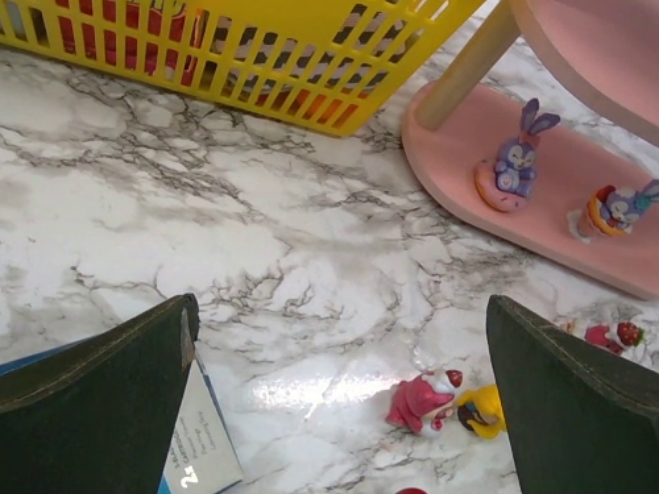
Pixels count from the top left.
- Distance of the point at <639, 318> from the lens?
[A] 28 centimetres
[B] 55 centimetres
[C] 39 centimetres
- B
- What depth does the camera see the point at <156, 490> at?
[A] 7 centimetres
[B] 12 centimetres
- B
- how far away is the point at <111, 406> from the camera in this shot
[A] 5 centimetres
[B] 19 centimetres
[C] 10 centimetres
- C
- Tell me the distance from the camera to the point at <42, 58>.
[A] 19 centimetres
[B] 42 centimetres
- B
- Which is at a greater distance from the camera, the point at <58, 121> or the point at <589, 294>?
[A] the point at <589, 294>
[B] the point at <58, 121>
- A
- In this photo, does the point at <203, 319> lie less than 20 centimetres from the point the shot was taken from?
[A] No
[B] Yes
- A
